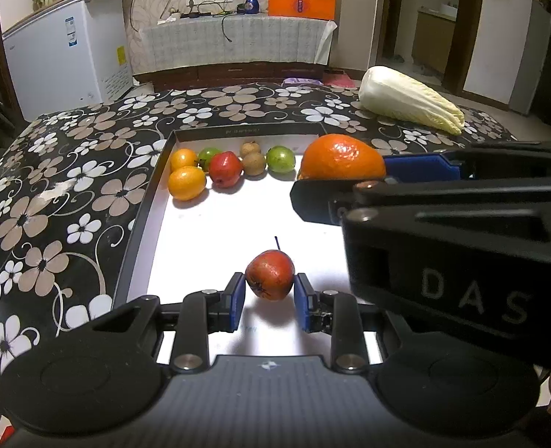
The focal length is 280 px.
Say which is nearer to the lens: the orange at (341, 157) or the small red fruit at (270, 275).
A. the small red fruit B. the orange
B
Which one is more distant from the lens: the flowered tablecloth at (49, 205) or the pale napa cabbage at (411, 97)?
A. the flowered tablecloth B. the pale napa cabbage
B
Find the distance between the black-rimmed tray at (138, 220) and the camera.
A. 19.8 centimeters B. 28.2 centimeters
A
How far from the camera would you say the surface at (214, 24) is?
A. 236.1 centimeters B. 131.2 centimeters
B
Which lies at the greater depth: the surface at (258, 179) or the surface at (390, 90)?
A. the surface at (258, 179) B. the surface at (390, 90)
B
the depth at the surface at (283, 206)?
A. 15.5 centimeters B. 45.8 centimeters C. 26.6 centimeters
C
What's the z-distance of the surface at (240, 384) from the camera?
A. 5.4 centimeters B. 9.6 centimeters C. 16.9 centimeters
A
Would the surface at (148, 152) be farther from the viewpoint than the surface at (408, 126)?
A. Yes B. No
B
